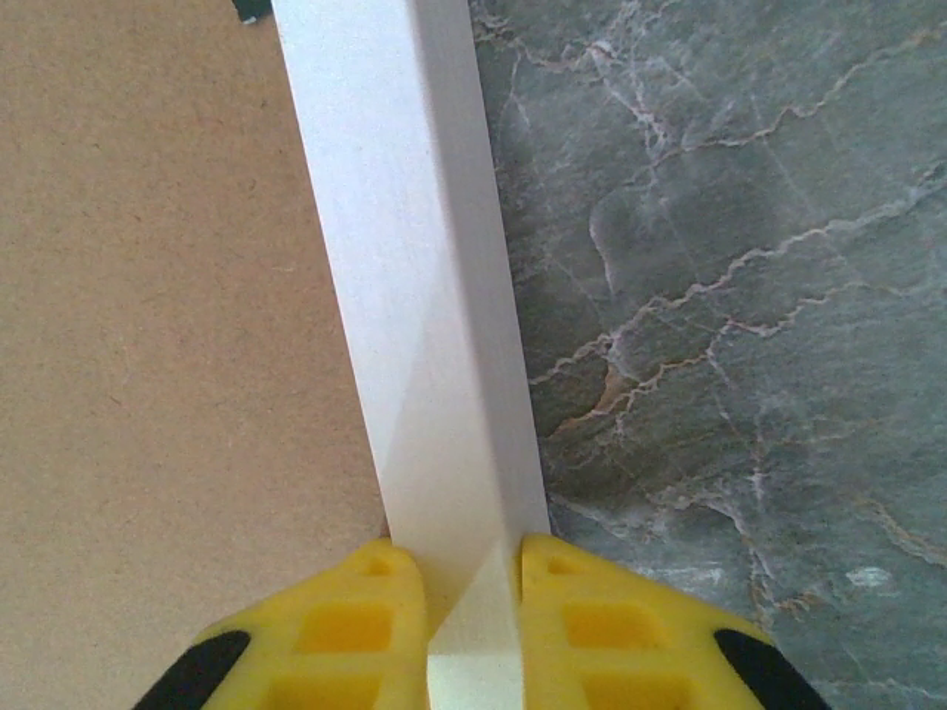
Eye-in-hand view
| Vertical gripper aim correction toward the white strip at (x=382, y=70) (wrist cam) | Up. |
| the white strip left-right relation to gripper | Left. |
